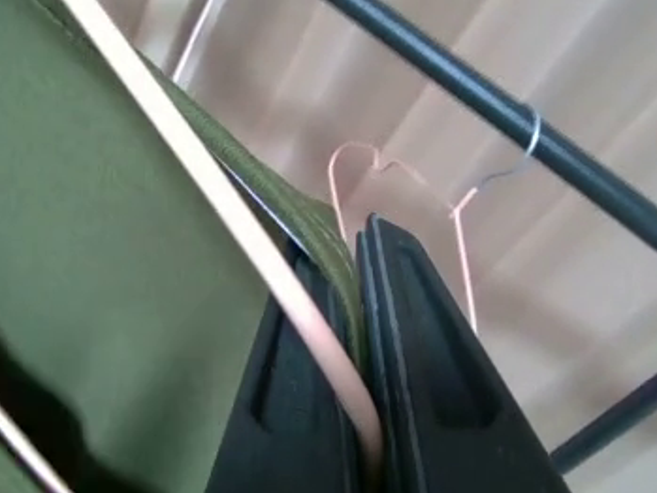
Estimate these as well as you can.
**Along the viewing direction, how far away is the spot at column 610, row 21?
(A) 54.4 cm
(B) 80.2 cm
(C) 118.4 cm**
A

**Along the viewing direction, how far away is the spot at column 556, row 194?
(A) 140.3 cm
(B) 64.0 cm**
B

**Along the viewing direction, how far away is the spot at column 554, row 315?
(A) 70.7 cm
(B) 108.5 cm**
A

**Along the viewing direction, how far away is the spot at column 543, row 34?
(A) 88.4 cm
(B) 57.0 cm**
B

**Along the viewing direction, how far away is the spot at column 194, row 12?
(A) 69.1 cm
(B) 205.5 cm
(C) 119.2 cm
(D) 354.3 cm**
A

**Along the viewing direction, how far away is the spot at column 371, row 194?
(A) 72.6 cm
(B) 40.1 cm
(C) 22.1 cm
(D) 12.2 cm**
A

